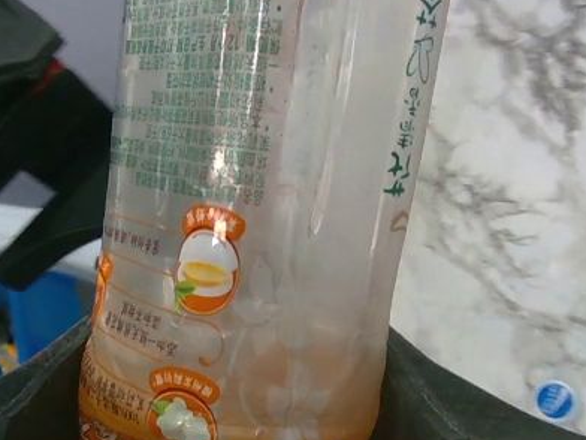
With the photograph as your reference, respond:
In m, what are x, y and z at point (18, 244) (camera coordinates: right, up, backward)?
(-0.132, -0.012, -0.273)

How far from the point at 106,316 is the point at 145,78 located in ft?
0.14

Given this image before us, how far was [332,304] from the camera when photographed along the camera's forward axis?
0.10 metres

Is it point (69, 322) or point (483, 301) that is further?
point (69, 322)

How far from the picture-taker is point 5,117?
248 mm

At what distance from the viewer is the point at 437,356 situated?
0.48 m

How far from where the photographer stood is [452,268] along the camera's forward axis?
0.51 m

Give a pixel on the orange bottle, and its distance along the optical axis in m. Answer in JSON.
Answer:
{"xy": [259, 184], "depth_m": 0.090}

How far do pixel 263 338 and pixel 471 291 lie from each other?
1.405 feet

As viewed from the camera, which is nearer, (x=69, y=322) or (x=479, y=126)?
(x=479, y=126)

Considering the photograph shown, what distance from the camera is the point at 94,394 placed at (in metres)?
0.10

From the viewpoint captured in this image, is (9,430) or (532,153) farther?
(532,153)

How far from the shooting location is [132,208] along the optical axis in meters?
0.10

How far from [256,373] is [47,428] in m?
0.03

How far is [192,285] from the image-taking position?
0.09 m

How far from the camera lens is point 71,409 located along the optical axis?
10.0cm

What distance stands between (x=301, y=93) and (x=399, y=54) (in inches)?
0.72

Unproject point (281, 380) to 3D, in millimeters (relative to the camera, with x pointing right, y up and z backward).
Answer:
(-2, -26, -92)
